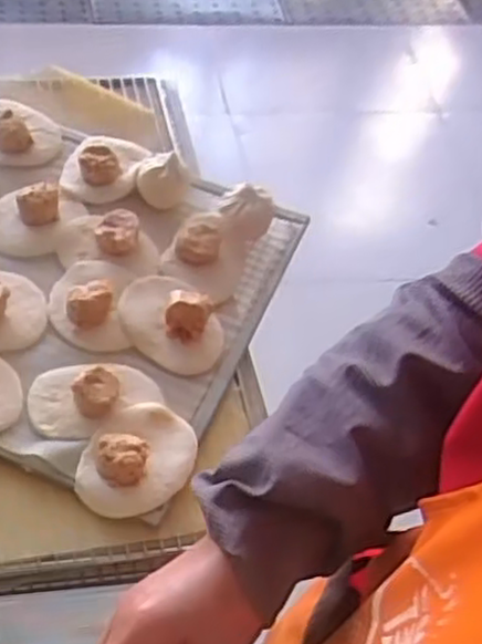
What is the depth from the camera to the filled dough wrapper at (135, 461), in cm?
65.0
